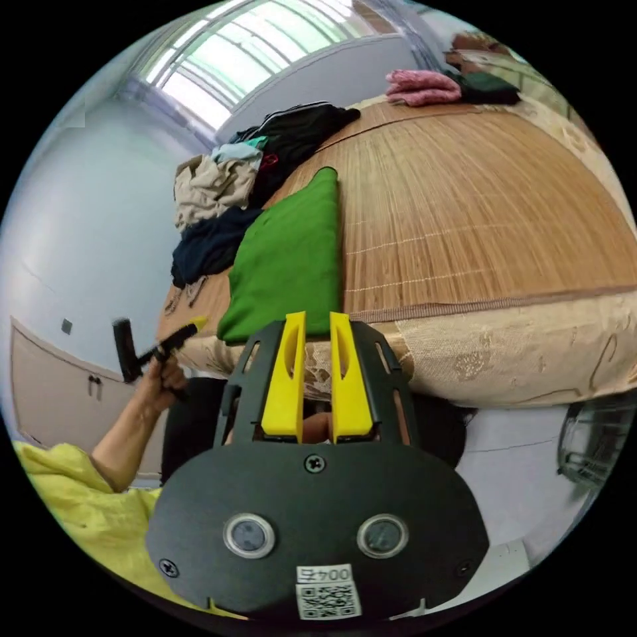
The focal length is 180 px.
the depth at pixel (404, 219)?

24.0 cm

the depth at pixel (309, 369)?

26.5 cm

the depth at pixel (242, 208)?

59.2 cm

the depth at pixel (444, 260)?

18.6 cm

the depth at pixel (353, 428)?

6.0 cm

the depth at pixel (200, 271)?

63.9 cm

